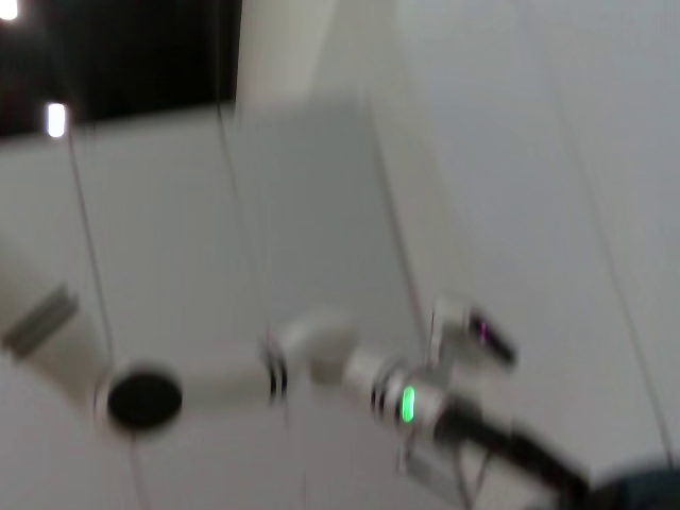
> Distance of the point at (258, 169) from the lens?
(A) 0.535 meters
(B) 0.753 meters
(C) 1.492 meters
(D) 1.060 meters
C
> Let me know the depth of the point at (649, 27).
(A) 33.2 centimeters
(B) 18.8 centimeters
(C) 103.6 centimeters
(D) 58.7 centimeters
D
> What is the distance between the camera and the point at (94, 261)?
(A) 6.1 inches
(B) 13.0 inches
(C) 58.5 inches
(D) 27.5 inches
C
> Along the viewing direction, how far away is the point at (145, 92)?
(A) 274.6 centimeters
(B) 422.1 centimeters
B
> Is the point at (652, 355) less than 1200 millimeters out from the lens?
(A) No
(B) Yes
B
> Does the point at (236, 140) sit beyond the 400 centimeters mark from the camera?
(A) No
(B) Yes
A
